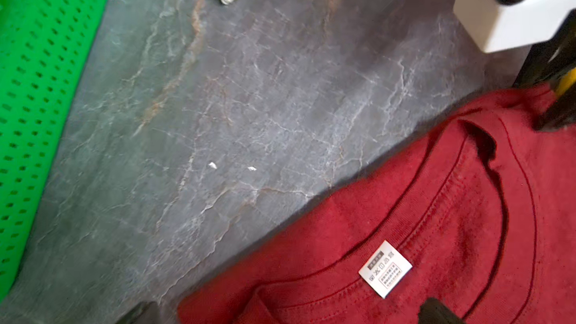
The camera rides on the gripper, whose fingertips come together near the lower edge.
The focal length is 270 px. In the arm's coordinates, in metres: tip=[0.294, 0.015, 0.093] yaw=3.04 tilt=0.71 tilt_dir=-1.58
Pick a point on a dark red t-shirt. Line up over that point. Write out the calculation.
Dark red t-shirt: at (531, 230)
Going straight down, the gripper lands at: (297, 276)
Error right in the image ≈ 0.139 m
Error up in the image ≈ 0.025 m
Image right, in the arm's axes = (cos(yaw), sin(yaw)) = (cos(3.04), sin(3.04)) = (-0.995, 0.101)
Image up, in the arm's axes = (-sin(yaw), cos(yaw)) = (-0.101, -0.995)
Move = error right * image right + error up * image up = 0.139 * (-0.995, 0.101) + 0.025 * (-0.101, -0.995) = (-0.141, -0.011) m
New position = tip + move = (0.294, 0.015) + (-0.141, -0.011) = (0.153, 0.004) m
Distance to move = sqrt((-0.141)^2 + (-0.011)^2) = 0.141 m
Lined up before moving (within 0.02 m)? 0.141 >= 0.02, so no
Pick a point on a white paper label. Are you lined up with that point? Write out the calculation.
White paper label: at (384, 269)
Going straight down, the gripper lands at: (297, 276)
Error right in the image ≈ 0.053 m
Error up in the image ≈ 0.004 m
Image right, in the arm's axes = (cos(yaw), sin(yaw)) = (cos(3.04), sin(3.04)) = (-0.995, 0.101)
Image up, in the arm's axes = (-sin(yaw), cos(yaw)) = (-0.101, -0.995)
Move = error right * image right + error up * image up = 0.053 * (-0.995, 0.101) + 0.004 * (-0.101, -0.995) = (-0.053, 0.001) m
New position = tip + move = (0.294, 0.015) + (-0.053, 0.001) = (0.241, 0.016) m
Distance to move = sqrt((-0.053)^2 + 0.001^2) = 0.053 m
Lined up (within 0.02 m)? 0.053 >= 0.02, so no
